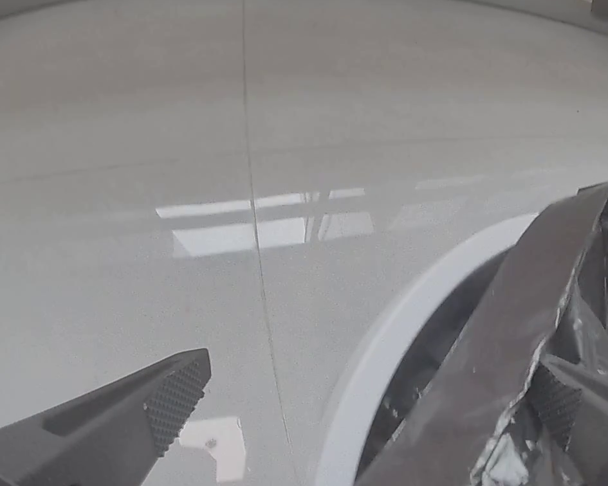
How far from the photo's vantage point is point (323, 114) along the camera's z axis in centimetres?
45.2

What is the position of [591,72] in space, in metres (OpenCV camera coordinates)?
(0.732, -0.424, 0.583)

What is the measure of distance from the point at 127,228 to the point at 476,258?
1.226 feet

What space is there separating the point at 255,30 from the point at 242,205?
34.8 cm

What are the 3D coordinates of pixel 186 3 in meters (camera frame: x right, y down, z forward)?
(-0.248, -0.453, 0.541)

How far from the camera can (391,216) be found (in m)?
0.397

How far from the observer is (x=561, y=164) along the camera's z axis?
17.72 inches

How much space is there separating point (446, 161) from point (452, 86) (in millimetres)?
177

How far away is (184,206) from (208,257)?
7.1cm

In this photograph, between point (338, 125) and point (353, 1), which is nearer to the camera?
point (338, 125)

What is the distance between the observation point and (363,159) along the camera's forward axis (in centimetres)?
42.6

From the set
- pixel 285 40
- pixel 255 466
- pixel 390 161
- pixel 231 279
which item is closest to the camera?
pixel 255 466

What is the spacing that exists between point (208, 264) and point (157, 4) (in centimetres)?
54.5

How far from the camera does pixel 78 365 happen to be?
1.032 feet

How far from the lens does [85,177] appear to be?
1.291ft

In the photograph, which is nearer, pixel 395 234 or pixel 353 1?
pixel 395 234

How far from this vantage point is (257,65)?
482mm

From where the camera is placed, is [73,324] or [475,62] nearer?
[73,324]

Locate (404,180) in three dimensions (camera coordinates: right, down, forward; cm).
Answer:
(13.1, -8.1, 41.8)

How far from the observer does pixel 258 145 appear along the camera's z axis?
1.396 ft

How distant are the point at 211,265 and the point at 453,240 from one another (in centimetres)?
28.8

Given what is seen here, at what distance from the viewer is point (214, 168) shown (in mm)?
409

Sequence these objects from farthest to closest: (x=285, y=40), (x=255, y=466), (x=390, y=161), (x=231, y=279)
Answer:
1. (x=285, y=40)
2. (x=390, y=161)
3. (x=231, y=279)
4. (x=255, y=466)
